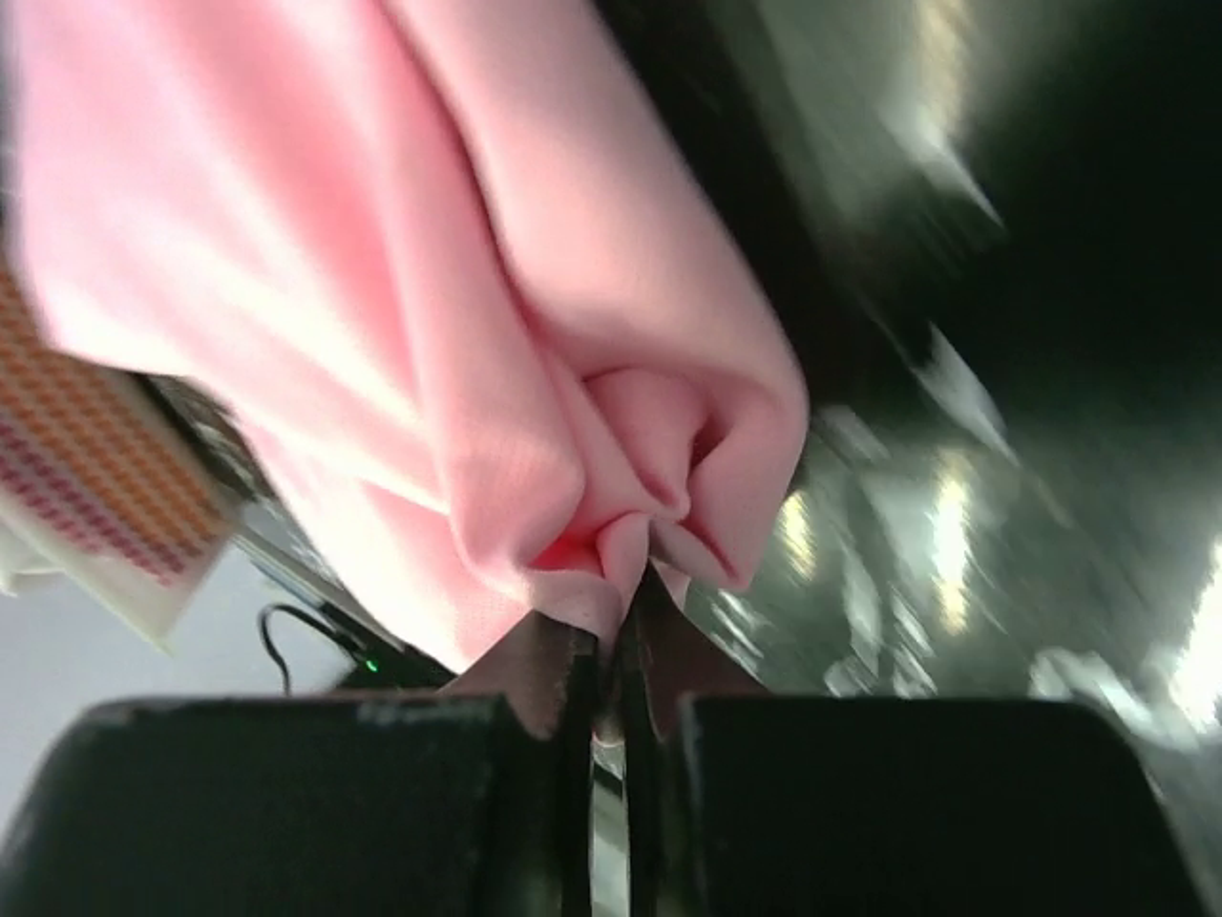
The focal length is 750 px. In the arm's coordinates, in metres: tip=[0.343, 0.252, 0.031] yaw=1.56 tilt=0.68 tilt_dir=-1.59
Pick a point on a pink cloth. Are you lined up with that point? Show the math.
Pink cloth: pixel (409, 228)
Going straight down, the gripper lands at: (676, 494)
Error right in the picture: about -0.026 m
Error up in the picture: about 0.070 m
Picture right, in the arm's axes = (cos(yaw), sin(yaw)) = (cos(1.56), sin(1.56)) = (0.011, 1.000)
Picture up, in the arm's axes = (-sin(yaw), cos(yaw)) = (-1.000, 0.011)
Move = error right * picture right + error up * picture up = -0.026 * (0.011, 1.000) + 0.070 * (-1.000, 0.011) = (-0.070, -0.025) m
New position = tip + move = (0.343, 0.252) + (-0.070, -0.025) = (0.273, 0.227) m
Length of the move = sqrt((-0.070)^2 + (-0.025)^2) = 0.074 m
Lined up (within 0.02 m)? 0.074 >= 0.02, so no
